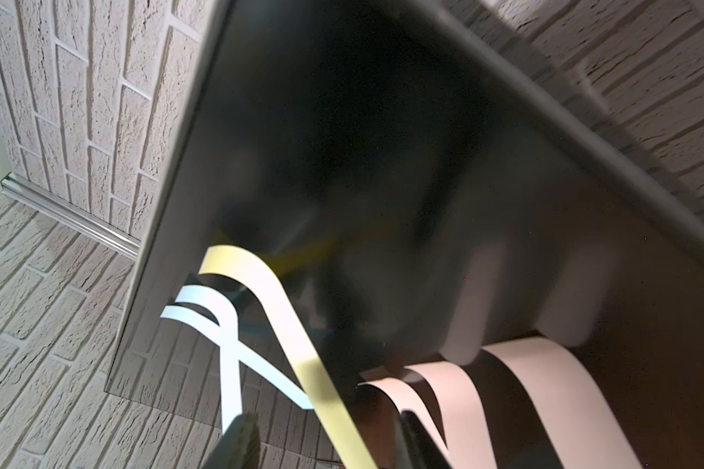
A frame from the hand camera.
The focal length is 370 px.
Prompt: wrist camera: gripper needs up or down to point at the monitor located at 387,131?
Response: up

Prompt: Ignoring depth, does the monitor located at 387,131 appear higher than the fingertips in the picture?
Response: yes

